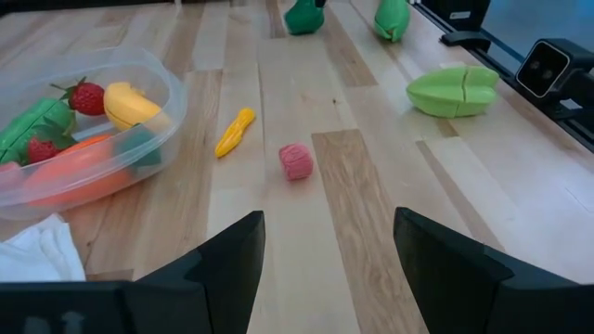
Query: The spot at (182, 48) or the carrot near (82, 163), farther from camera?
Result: The spot at (182, 48) is more distant.
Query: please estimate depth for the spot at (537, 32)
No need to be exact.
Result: Maybe 95 inches.
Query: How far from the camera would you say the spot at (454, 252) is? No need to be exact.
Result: About 3 inches from the camera.
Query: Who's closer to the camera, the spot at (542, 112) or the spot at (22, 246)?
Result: That's the spot at (22, 246).
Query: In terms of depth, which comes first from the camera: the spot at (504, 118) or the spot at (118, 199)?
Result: The spot at (118, 199) is the nearer one.
